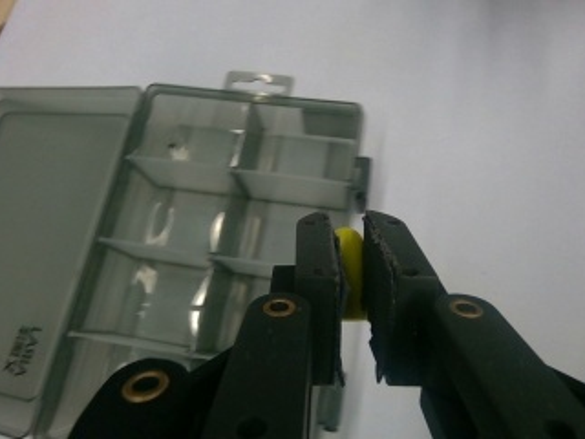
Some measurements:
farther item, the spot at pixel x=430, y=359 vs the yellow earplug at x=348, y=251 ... yellow earplug at x=348, y=251
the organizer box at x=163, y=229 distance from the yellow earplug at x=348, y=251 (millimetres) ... 188
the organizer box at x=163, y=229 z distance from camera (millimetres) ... 257
